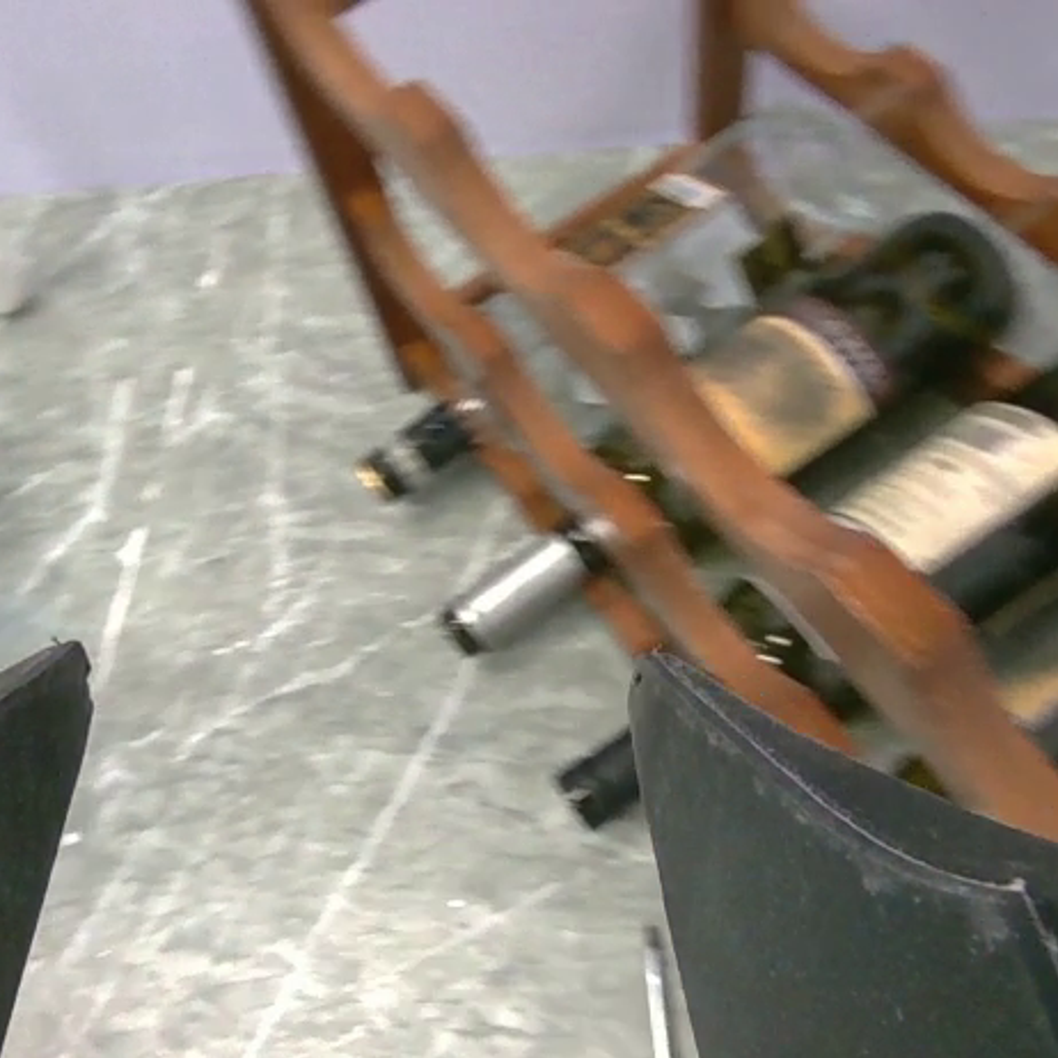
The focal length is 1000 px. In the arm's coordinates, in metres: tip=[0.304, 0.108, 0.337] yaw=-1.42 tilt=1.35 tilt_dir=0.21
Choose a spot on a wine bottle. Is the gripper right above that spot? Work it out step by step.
Wine bottle: at (1045, 470)
Spot straight below the gripper: (578, 920)
Error right in the picture ≈ 0.196 m
Error up in the picture ≈ 0.146 m
Picture right, in the arm's axes = (cos(yaw), sin(yaw)) = (cos(-1.42), sin(-1.42)) = (0.150, -0.989)
Picture up, in the arm's axes = (-sin(yaw), cos(yaw)) = (0.989, 0.150)
Move = error right × picture right + error up × picture up = 0.196 × (0.150, -0.989) + 0.146 × (0.989, 0.150) = (0.174, -0.172) m
New position = tip + move = (0.304, 0.108) + (0.174, -0.172) = (0.478, -0.064) m
Distance to move = √(0.174² + (-0.172)²) = 0.245 m
Lined up (within 0.02 m)? 0.245 ≥ 0.02, so no
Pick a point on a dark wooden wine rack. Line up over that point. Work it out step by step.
Dark wooden wine rack: at (898, 635)
Spot straight below the gripper: (578, 920)
Error right in the picture ≈ 0.091 m
Error up in the picture ≈ 0.023 m
Picture right, in the arm's axes = (cos(yaw), sin(yaw)) = (cos(-1.42), sin(-1.42)) = (0.150, -0.989)
Picture up, in the arm's axes = (-sin(yaw), cos(yaw)) = (0.989, 0.150)
Move = error right × picture right + error up × picture up = 0.091 × (0.150, -0.989) + 0.023 × (0.989, 0.150) = (0.036, -0.087) m
New position = tip + move = (0.304, 0.108) + (0.036, -0.087) = (0.340, 0.021) m
Distance to move = √(0.036² + (-0.087)²) = 0.094 m
Lined up before the move (within 0.02 m)? 0.094 ≥ 0.02, so no
